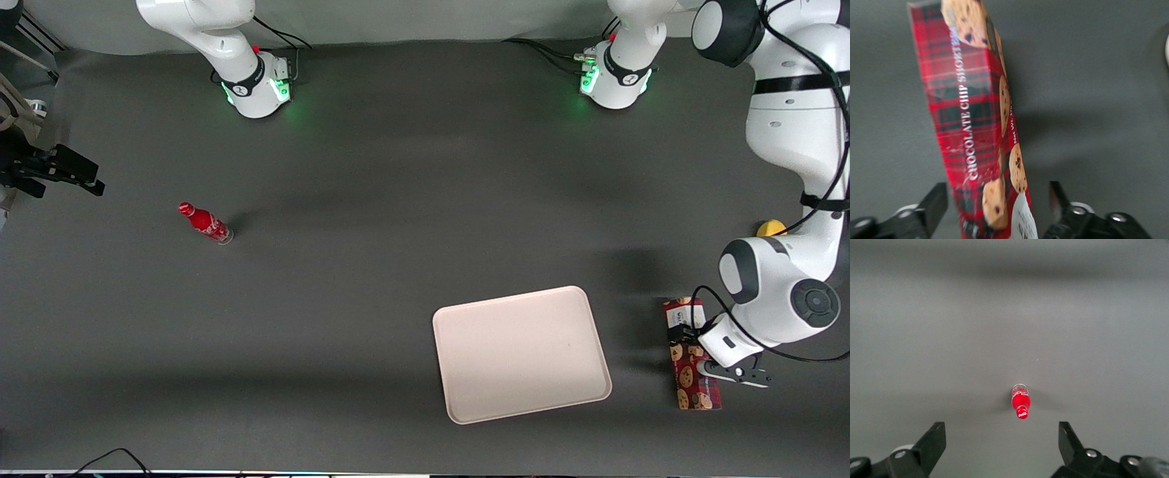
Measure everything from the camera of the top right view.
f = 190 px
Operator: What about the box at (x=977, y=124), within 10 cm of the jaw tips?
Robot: Yes
